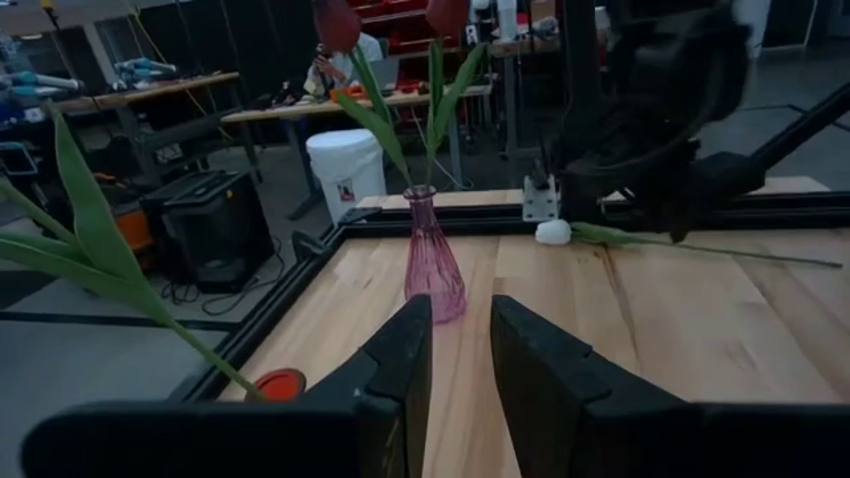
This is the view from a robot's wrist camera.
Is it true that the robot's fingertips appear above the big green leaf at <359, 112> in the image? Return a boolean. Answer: False.
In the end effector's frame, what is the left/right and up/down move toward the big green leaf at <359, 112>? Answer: 6.8 centimetres left, then 3.6 centimetres up.
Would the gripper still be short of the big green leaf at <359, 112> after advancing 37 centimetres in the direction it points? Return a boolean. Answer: False
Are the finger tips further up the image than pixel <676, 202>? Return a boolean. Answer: False.
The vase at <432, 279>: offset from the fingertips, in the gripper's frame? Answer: 0.7 centimetres left, then 13.8 centimetres down, then 32.2 centimetres forward.
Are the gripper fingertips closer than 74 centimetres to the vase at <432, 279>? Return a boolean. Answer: True
